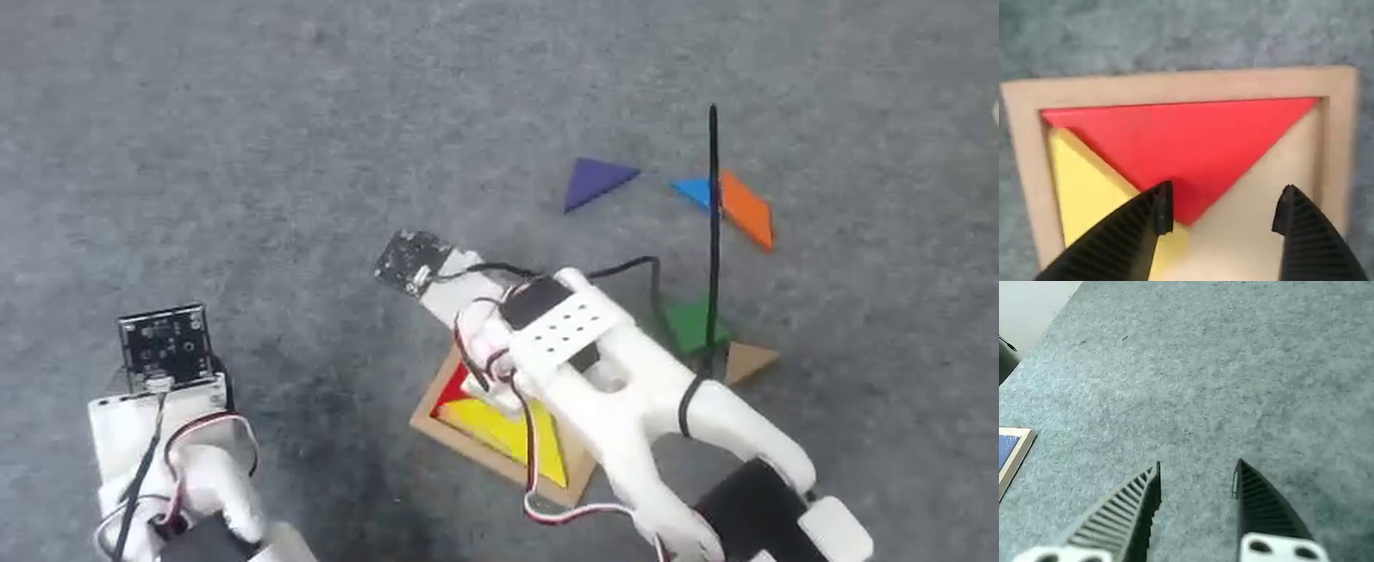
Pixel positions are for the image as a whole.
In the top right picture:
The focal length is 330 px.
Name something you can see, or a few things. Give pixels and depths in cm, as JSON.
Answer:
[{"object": "wooden tray", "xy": [1173, 85], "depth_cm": 11.7}]

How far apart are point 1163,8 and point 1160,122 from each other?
0.131ft

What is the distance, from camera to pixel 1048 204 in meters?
0.127

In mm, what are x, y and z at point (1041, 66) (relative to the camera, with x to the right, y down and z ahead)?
(-52, -26, 121)

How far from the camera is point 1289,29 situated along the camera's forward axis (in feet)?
0.392

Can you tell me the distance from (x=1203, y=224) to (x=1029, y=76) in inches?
3.51

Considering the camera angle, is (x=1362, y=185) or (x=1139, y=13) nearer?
(x=1139, y=13)

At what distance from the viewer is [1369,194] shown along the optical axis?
14.0 centimetres

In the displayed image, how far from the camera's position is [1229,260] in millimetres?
145

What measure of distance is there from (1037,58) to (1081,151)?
0.037 metres

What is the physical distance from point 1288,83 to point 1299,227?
0.050 meters

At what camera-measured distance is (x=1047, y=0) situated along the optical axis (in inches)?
4.52

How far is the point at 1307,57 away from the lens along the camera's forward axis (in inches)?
4.82

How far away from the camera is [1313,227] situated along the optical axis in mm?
101

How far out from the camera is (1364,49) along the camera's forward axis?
0.122 metres

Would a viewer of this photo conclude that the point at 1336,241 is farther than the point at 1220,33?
No

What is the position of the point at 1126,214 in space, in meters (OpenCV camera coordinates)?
(-0.019, 0.024, 0.106)
